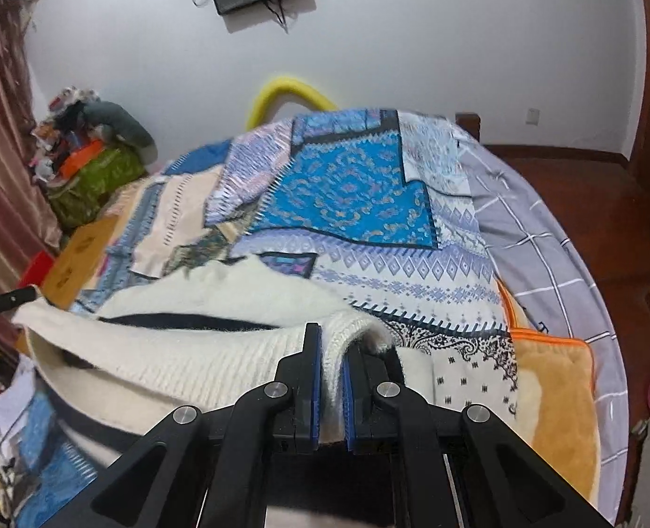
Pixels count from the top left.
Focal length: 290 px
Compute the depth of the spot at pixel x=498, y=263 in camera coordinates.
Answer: About 13.6 inches.
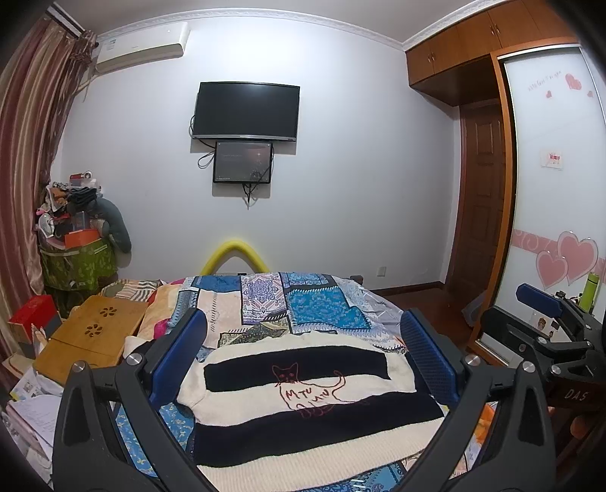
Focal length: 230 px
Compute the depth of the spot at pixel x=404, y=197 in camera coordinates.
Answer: About 77.2 inches.
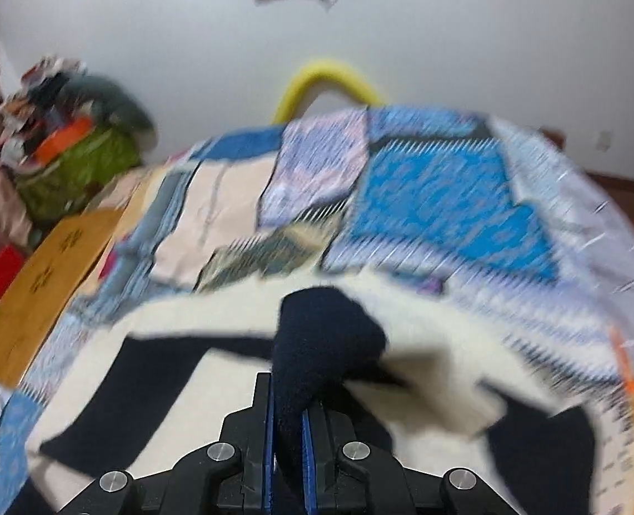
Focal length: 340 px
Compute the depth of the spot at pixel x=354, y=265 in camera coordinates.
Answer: About 13.3 inches.
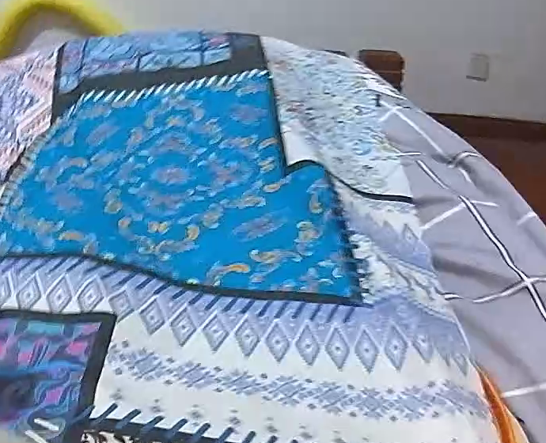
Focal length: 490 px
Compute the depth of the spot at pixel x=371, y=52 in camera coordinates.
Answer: About 29.2 inches.
